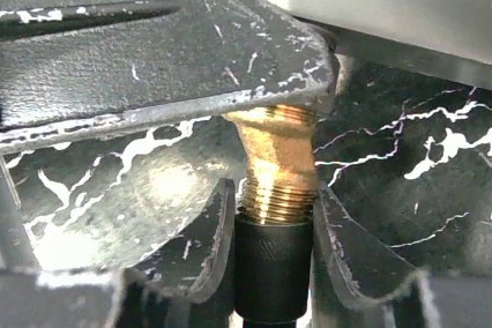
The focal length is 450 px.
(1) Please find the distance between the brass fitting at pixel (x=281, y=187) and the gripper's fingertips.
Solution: about 3.7 centimeters
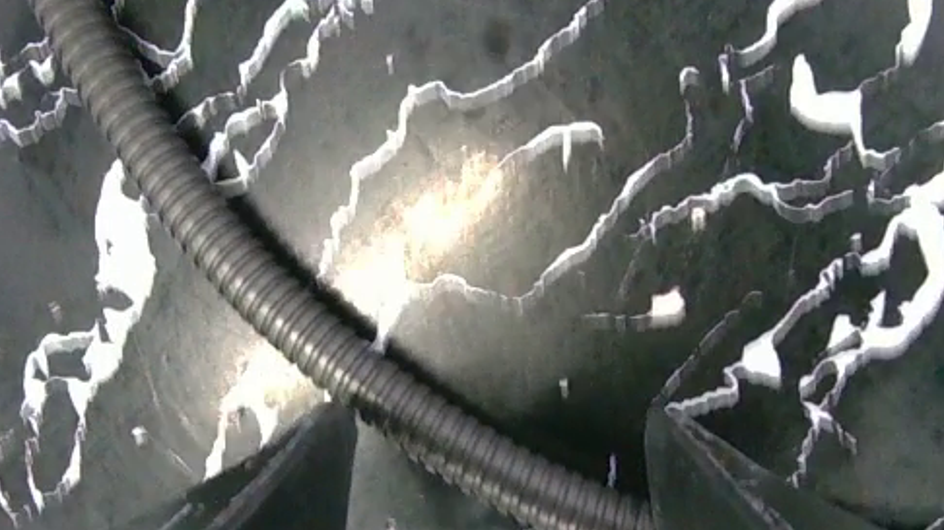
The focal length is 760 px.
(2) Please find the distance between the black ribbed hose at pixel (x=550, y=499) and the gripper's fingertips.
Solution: about 1.9 centimeters
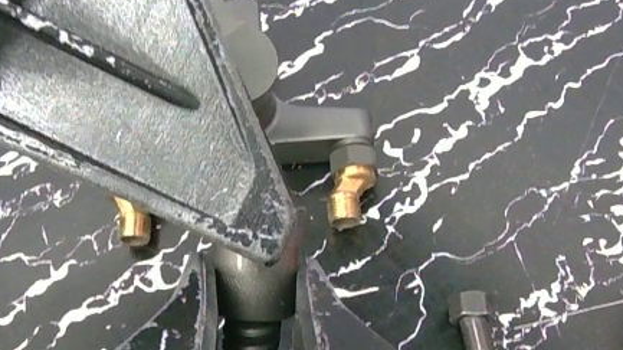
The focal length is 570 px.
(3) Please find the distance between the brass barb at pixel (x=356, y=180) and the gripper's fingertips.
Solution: about 20.2 centimeters
